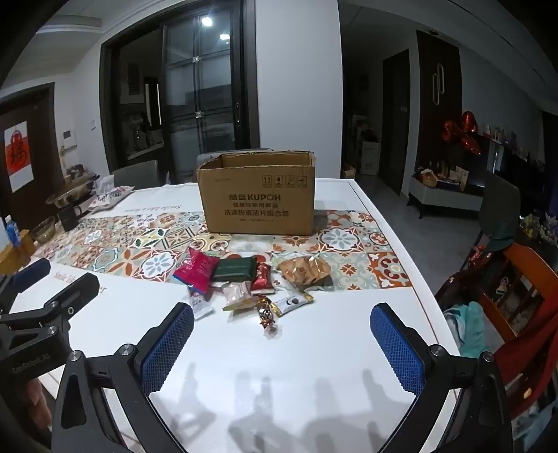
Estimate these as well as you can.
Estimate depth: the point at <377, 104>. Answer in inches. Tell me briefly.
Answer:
The camera is separated from the point at <377, 104> by 115.3 inches.
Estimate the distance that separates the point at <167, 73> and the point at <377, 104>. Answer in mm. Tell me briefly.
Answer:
Between the point at <167, 73> and the point at <377, 104>, the distance is 3278 millimetres.
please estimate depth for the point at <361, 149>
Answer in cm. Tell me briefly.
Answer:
Seen from the camera, the point at <361, 149> lies at a depth of 330.6 centimetres.
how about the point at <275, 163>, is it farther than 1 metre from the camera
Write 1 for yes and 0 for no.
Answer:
0
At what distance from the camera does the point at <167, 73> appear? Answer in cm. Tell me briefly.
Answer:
From the lens, the point at <167, 73> is about 119.2 centimetres away.
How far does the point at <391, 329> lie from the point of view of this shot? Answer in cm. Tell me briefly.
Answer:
The point at <391, 329> is at a depth of 8.3 centimetres.
